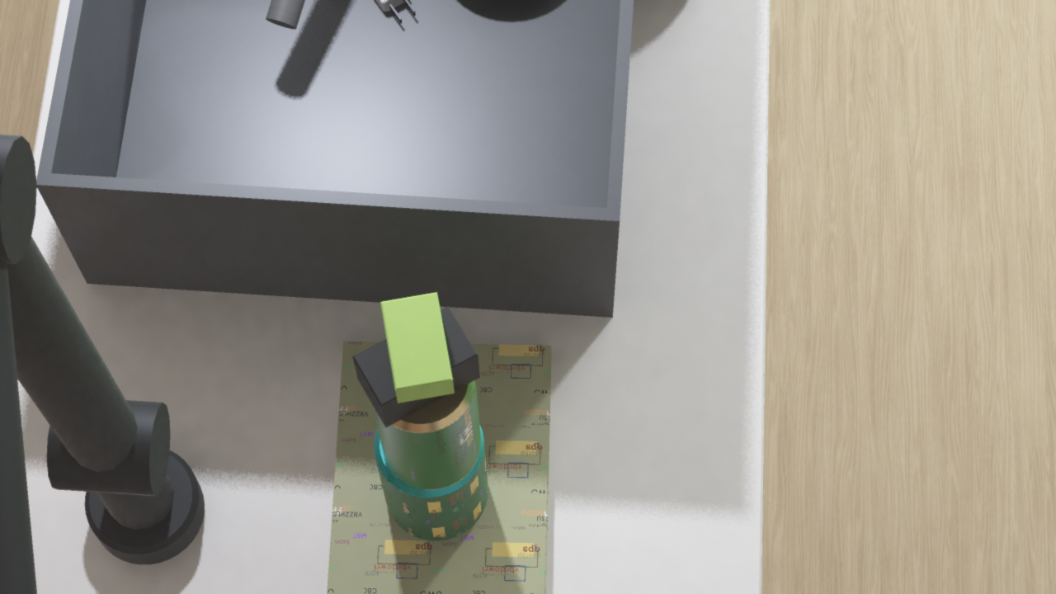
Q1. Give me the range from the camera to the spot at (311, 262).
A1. 1.50 meters

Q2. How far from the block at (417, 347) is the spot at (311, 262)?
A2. 0.31 meters

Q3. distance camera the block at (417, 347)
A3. 1.21 meters

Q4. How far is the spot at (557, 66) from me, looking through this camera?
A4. 1.63 meters

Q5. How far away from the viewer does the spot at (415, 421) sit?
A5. 1.26 meters

